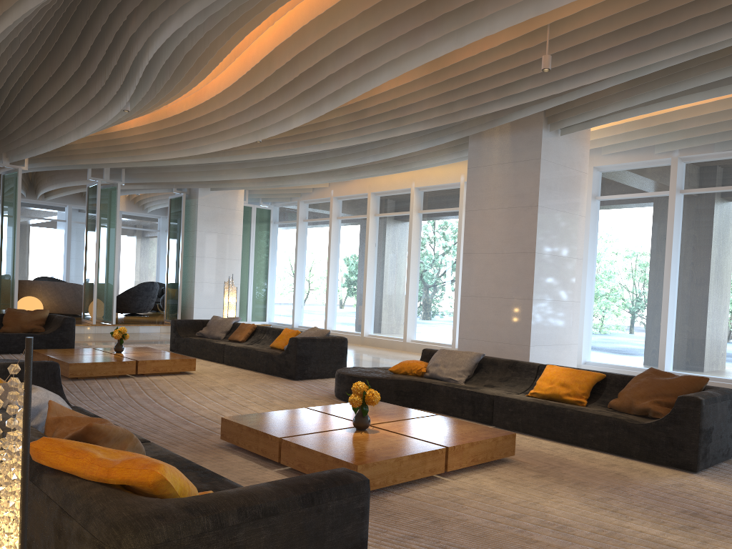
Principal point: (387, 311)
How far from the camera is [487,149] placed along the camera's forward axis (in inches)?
357

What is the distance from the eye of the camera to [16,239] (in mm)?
12950

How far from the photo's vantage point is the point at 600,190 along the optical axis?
1067cm

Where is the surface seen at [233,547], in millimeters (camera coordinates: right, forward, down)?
(-467, 1915, 713)

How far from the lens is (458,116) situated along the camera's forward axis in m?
8.19

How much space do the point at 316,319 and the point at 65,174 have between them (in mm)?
7103

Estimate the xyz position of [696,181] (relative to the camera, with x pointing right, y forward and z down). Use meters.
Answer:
(4.64, 9.54, -1.95)

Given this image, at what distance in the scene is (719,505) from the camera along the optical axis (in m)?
4.00

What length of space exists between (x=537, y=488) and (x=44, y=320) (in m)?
9.19

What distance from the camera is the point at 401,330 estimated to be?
14.0m

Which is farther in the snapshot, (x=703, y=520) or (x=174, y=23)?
(x=174, y=23)

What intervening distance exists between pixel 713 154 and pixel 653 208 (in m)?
1.16

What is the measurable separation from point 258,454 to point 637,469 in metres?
2.84

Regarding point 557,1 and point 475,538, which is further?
point 557,1

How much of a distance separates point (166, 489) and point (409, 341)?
11.7m

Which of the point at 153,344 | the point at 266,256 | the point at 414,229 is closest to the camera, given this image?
the point at 153,344

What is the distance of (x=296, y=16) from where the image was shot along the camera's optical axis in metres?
6.61

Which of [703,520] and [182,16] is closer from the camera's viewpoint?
[703,520]

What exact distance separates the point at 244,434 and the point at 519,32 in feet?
15.7

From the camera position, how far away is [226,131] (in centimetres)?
1028

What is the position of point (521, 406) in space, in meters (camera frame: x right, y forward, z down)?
(1.22, 5.81, 0.87)

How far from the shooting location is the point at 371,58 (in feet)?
22.0

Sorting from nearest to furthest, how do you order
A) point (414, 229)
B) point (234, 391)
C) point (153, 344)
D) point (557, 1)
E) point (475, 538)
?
point (475, 538) < point (557, 1) < point (234, 391) < point (153, 344) < point (414, 229)
